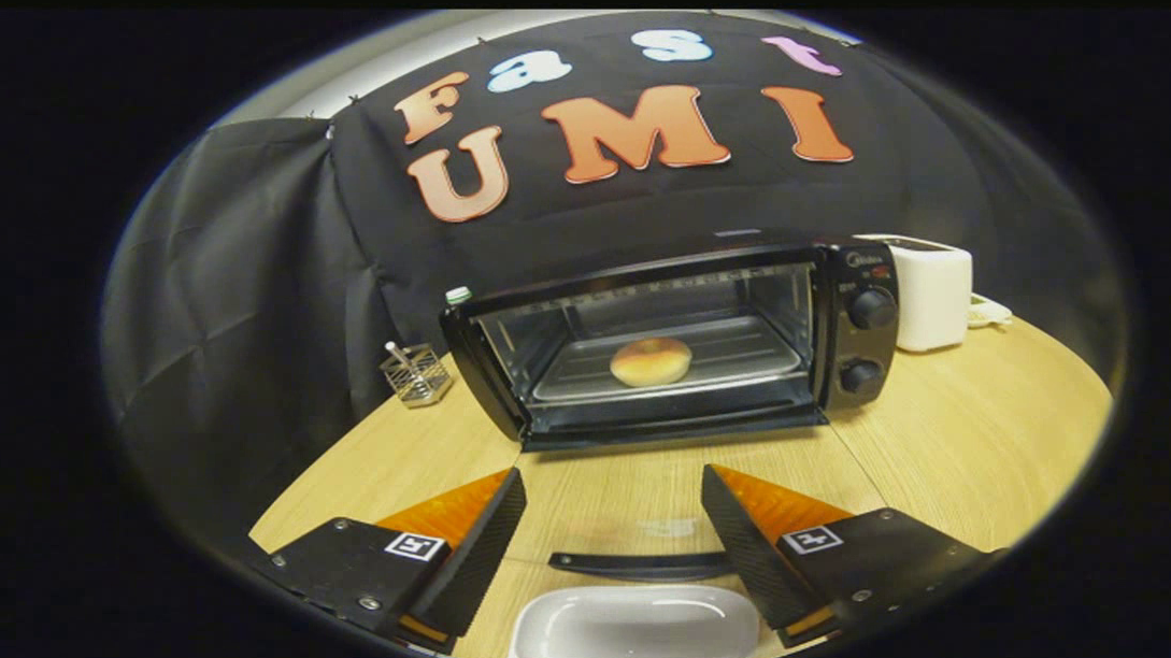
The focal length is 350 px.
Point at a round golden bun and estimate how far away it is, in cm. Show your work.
Location: (651, 361)
Endpoints: (610, 362), (690, 362)
Span in pixels = 690 - 610 = 80 px
Physical span ≈ 7.3 cm
Distance from the camera = focal length × physical span / span in pixels = 350 × 7.3 / 80 = 31.9 cm
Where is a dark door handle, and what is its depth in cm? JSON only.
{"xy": [639, 566], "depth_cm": 19.4}
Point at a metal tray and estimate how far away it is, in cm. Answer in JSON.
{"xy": [741, 355], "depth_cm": 32.2}
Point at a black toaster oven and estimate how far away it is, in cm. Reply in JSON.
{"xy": [859, 306], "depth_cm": 20.9}
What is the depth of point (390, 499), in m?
0.316
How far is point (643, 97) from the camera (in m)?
0.512
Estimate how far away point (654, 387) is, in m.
0.302
